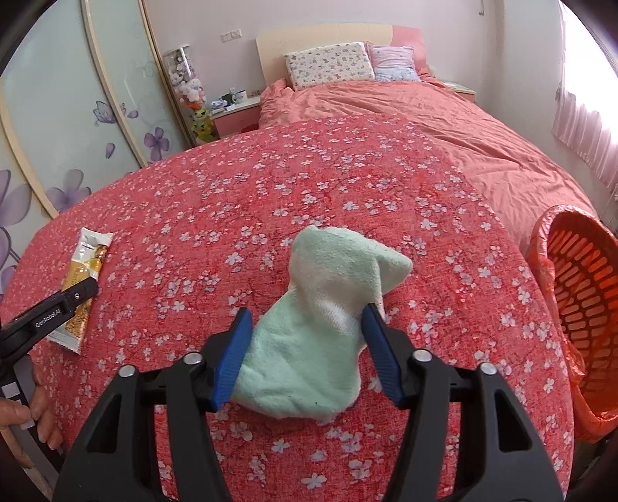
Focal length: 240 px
Query: Quick one: the spot at pixel (323, 416) or the spot at pixel (296, 289), which is farther out from the camera?
[A] the spot at pixel (296, 289)
[B] the spot at pixel (323, 416)
Result: A
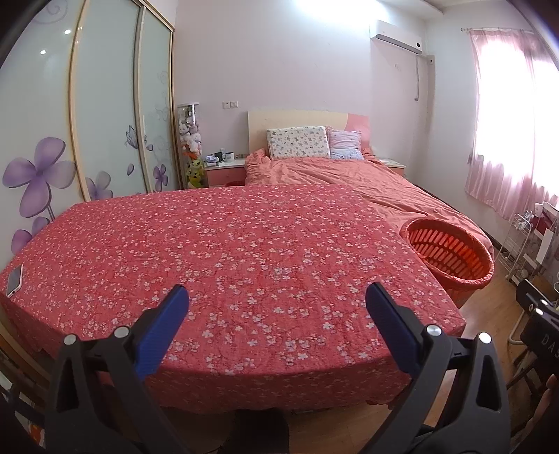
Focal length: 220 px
Query: Quick one: the spot at pixel (132, 79) or the spot at pixel (214, 176), which is farther out from the camera?
[A] the spot at pixel (132, 79)
[B] the spot at pixel (214, 176)
Result: B
